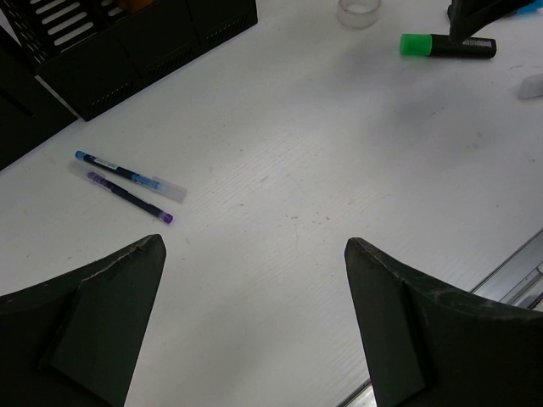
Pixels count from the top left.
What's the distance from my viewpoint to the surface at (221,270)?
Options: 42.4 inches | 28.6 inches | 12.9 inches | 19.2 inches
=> 12.9 inches
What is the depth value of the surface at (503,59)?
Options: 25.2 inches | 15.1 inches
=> 15.1 inches
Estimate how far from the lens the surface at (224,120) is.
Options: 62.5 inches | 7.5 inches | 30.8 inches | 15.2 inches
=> 15.2 inches
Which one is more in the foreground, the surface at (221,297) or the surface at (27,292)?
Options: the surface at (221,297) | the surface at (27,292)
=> the surface at (27,292)
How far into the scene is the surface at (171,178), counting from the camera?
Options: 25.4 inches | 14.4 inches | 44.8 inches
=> 14.4 inches
